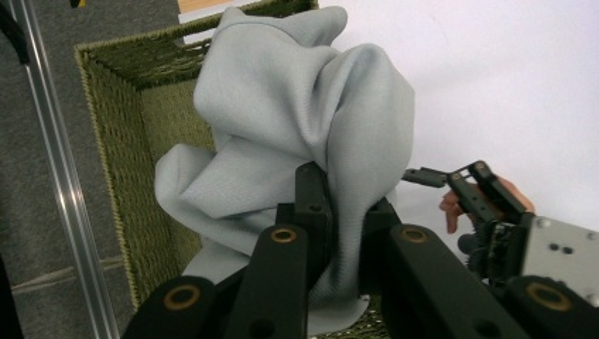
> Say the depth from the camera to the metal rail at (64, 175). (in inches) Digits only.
42.8
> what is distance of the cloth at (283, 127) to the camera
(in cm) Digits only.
10.8
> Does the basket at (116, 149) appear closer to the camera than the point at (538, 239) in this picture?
no
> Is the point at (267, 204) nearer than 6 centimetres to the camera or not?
no
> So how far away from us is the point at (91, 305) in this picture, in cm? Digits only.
108.2
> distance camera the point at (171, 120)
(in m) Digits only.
0.424
